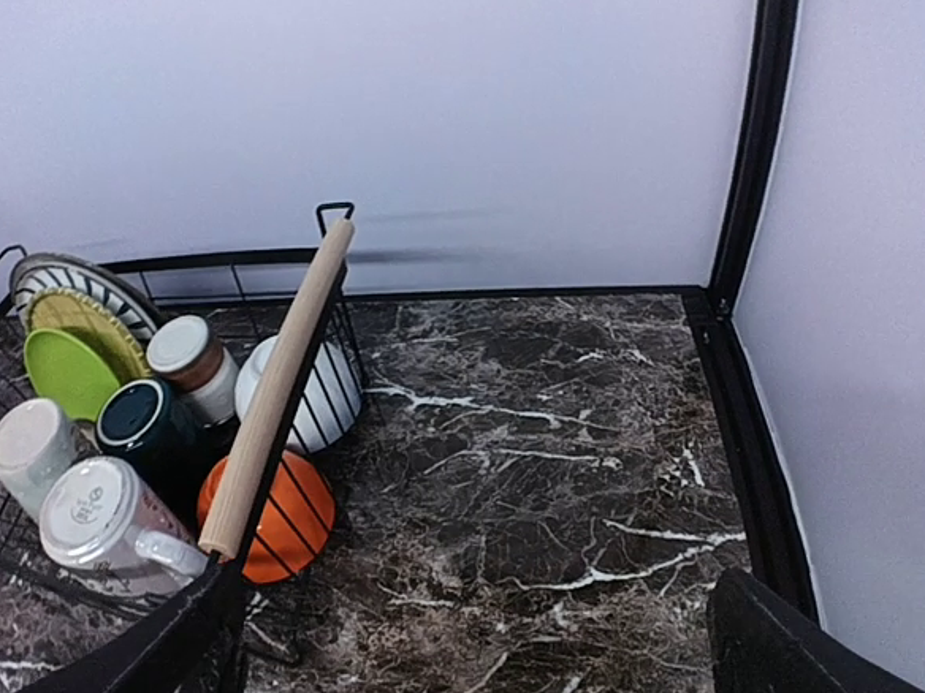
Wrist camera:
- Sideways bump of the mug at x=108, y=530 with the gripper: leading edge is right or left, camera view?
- left
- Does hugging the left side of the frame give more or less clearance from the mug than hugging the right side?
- less
